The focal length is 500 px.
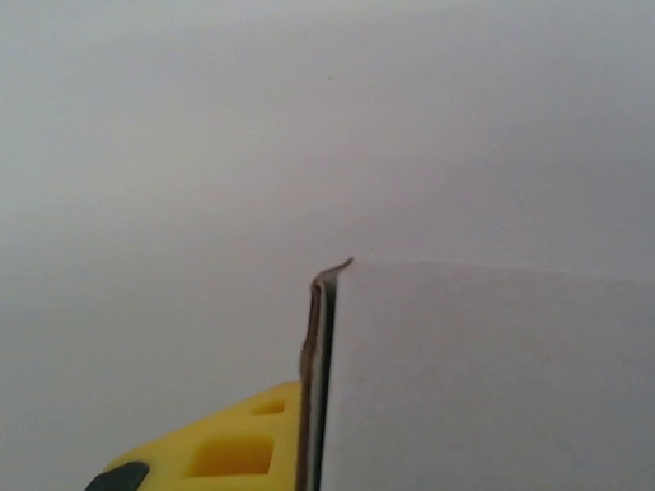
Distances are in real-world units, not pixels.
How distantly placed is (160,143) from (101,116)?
0.032 meters

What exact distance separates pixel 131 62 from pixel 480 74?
14.1 centimetres

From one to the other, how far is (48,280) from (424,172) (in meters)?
0.137

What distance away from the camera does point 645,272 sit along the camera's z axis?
149mm

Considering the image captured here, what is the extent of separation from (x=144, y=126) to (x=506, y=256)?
14.2 cm

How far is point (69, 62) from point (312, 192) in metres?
0.128

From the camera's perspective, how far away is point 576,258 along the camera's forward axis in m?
0.153

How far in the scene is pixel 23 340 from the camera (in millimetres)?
169

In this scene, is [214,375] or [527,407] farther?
[214,375]

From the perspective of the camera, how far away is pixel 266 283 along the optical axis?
164 millimetres

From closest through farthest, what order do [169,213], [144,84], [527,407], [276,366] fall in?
[527,407]
[276,366]
[169,213]
[144,84]

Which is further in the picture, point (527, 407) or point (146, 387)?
point (146, 387)

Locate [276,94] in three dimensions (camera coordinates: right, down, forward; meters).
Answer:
(-0.019, -0.058, 0.190)

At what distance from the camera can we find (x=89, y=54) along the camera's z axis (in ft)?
0.692

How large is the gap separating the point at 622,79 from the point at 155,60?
0.179m

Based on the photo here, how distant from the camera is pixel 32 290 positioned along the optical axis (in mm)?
175

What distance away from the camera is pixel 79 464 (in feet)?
0.498

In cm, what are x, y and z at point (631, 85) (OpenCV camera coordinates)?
(10.5, -5.5, 17.0)

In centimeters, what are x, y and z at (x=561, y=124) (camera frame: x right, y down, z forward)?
(8.0, -4.2, 16.9)

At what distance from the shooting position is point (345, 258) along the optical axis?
0.163m

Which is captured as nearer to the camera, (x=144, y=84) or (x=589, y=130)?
(x=589, y=130)

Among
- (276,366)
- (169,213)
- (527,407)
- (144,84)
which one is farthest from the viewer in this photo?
(144,84)

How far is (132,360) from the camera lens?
161mm
